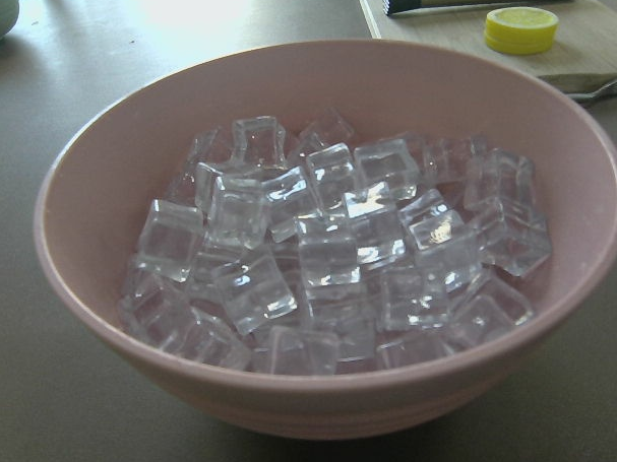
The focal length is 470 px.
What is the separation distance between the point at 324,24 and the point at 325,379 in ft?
1.665

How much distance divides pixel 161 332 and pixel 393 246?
9.2 centimetres

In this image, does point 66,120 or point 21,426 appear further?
point 66,120

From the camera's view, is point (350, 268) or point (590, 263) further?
point (350, 268)

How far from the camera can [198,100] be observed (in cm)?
23.5

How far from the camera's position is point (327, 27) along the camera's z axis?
530 mm

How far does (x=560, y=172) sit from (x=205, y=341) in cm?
15.1

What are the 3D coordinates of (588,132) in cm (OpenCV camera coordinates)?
(10.4, -3.7, 17.6)

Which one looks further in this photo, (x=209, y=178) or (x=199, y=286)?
(x=209, y=178)

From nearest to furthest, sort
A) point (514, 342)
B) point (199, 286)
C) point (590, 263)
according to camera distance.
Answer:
1. point (514, 342)
2. point (590, 263)
3. point (199, 286)

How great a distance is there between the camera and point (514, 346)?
114 mm

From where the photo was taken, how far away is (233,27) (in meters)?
0.549

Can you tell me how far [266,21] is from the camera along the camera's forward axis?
55.7 cm

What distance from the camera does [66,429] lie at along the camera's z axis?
0.656ft

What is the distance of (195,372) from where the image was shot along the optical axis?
11.1 cm

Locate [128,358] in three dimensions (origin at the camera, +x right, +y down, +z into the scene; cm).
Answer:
(-4.7, 3.3, 12.3)

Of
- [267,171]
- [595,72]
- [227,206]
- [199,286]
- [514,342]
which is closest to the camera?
[514,342]

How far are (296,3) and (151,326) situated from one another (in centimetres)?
54.4

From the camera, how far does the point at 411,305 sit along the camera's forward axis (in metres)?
0.165

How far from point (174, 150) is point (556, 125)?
0.560 feet

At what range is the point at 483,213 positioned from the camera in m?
0.194

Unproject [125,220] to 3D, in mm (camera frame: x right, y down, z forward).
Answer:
(-78, -4, 201)

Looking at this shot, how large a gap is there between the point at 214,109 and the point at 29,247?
0.490 feet
